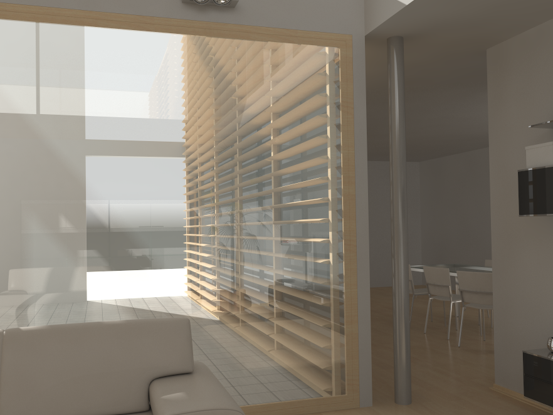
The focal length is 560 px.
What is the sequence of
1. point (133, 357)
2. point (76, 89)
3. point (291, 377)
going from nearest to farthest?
point (133, 357) < point (76, 89) < point (291, 377)

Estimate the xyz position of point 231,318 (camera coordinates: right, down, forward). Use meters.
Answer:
(-0.30, 0.75, 3.73)

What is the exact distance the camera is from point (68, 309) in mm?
3412

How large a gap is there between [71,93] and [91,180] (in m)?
0.56

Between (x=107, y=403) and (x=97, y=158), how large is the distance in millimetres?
1581

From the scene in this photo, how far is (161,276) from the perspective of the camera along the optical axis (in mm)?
3596

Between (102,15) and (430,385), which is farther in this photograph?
(430,385)

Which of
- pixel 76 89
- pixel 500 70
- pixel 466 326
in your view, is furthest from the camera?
pixel 466 326

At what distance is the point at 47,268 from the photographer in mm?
3388

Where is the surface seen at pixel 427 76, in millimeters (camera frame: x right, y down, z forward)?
(1412, -1230, 5263)

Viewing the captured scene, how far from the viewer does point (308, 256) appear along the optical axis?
3916 millimetres

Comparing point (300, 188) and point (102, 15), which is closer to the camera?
point (102, 15)

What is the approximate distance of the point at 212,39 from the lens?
12.4ft

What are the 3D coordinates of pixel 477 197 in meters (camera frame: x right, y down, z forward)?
(3.75, -0.19, 10.46)

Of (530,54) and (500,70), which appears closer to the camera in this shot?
(530,54)

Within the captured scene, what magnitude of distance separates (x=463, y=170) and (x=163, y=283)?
855 centimetres

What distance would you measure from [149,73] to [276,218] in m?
1.29

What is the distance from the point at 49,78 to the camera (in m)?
3.44

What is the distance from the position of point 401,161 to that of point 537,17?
130 centimetres

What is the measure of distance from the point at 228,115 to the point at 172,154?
1.54 ft

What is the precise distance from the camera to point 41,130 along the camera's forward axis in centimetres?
341

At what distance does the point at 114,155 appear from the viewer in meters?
3.54

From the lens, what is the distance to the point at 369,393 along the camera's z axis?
158 inches
